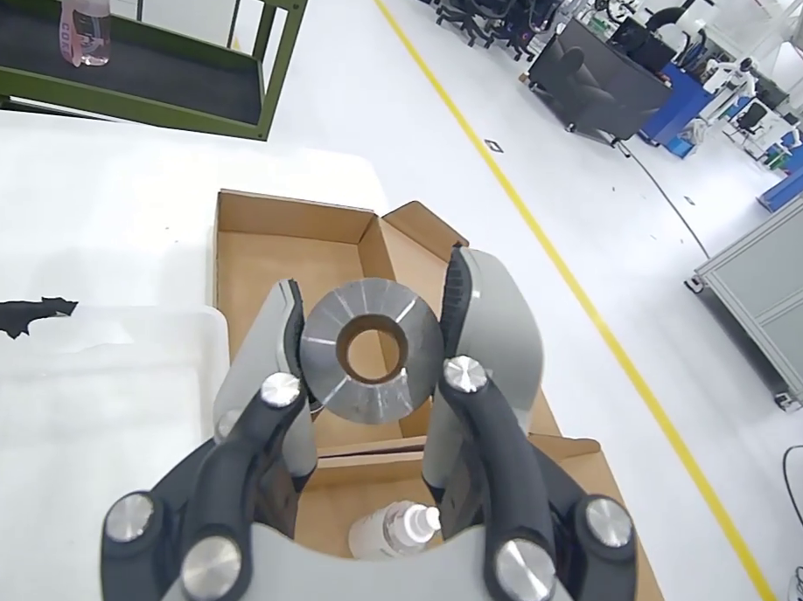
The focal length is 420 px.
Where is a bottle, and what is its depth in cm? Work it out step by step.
Pixel: (84, 19)
Edge pixels: (61, 9), (109, 12)
Size in the image = √((109 - 61)² + (12 - 9)²) = 48 px
Physical size ≈ 9.5 cm
Distance = focal length · physical size / size in the image = 420 · 9.5 / 48 = 83.1 cm
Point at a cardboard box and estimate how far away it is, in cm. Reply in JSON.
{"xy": [267, 240], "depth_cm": 56.8}
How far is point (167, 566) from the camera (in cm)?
6.7
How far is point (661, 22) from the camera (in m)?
3.013
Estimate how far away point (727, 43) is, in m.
3.396
